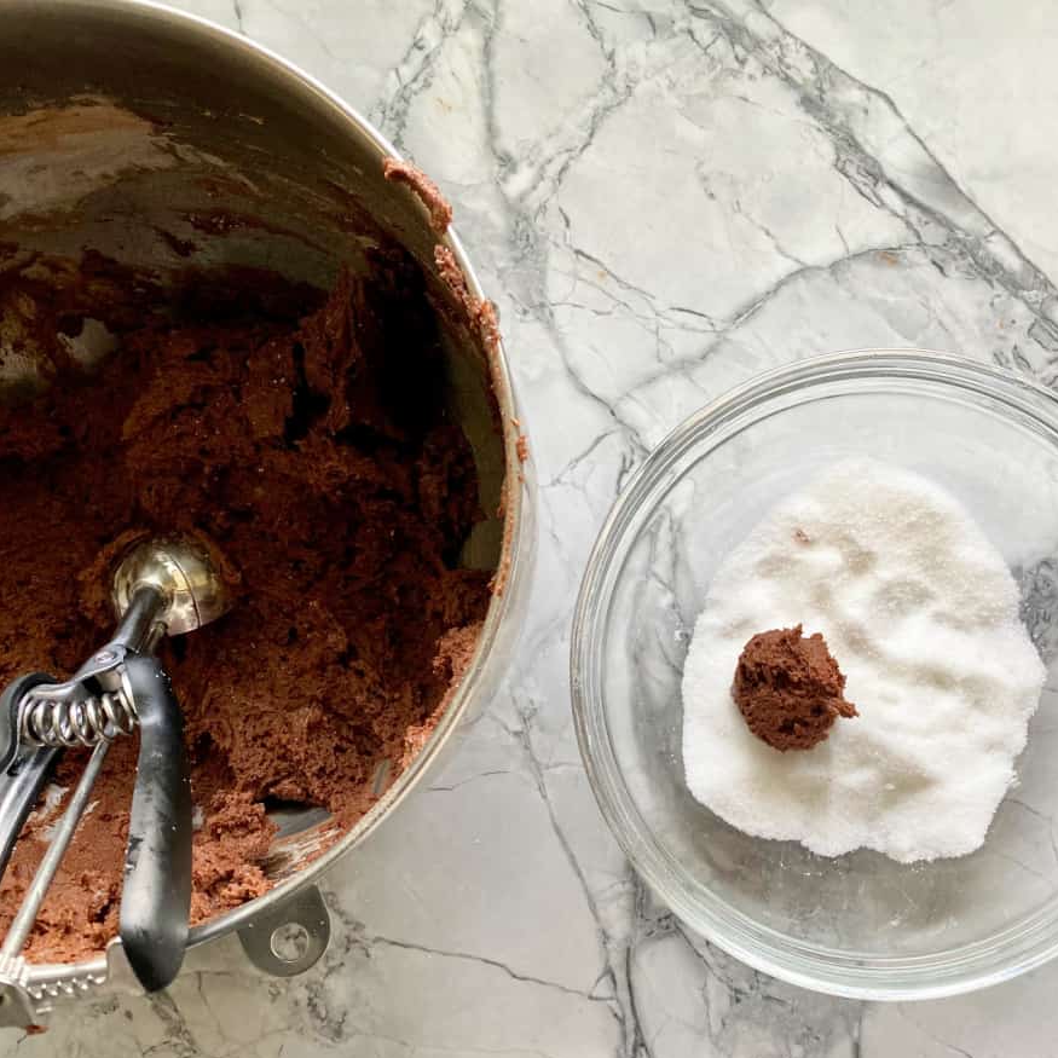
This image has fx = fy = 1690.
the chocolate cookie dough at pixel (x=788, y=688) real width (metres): 0.034
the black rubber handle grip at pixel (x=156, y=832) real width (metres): 0.015
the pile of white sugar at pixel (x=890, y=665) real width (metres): 0.103
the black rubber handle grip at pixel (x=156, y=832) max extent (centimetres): 7.9
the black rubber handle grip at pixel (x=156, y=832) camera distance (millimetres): 405
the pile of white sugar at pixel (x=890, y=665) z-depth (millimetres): 485
